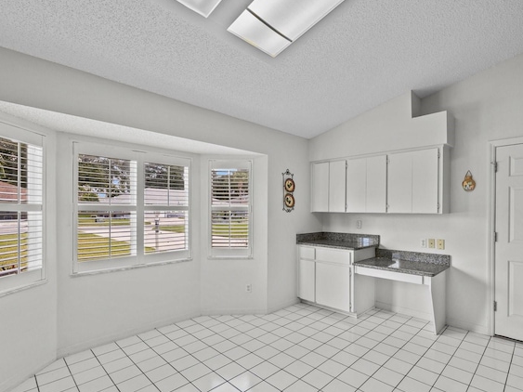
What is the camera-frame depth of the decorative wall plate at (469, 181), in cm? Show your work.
Edges: (468, 170), (468, 192)
True size across the line of sight ≈ 25.0 cm
Size in pixels = 192 - 170 = 22 px
Focal length ≈ 290 px
Distance from the camera = focal length * true size / size in pixels = 290 * 25.0 / 22 = 329.5 cm
